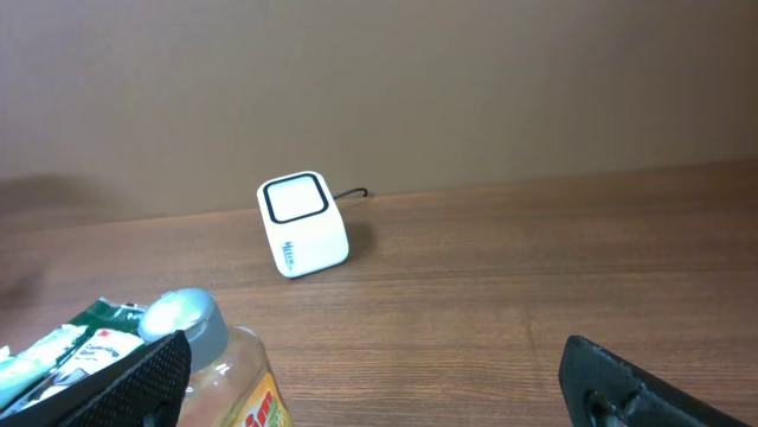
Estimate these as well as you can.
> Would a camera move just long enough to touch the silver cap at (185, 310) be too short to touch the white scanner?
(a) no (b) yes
(b) yes
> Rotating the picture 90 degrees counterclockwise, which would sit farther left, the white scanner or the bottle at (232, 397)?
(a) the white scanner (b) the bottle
(a) the white scanner
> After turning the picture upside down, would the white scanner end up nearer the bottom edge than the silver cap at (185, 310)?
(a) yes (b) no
(a) yes
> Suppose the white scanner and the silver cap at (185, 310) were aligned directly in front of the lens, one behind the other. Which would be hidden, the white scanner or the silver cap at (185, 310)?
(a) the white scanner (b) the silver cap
(a) the white scanner
